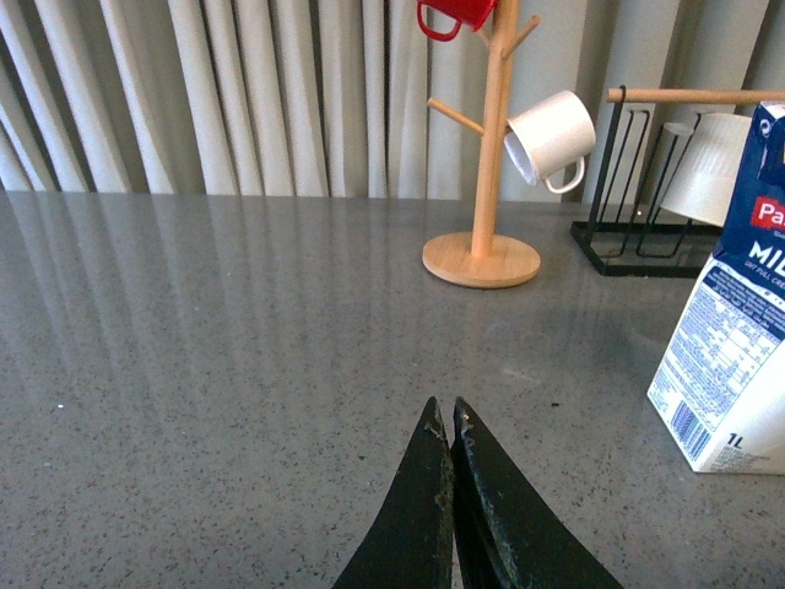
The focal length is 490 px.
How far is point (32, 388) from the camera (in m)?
0.345
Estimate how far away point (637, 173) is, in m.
0.680
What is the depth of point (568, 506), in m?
0.261
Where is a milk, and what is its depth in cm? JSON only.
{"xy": [736, 331], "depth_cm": 26.7}
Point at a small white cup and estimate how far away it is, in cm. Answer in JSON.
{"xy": [550, 139], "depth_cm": 45.1}
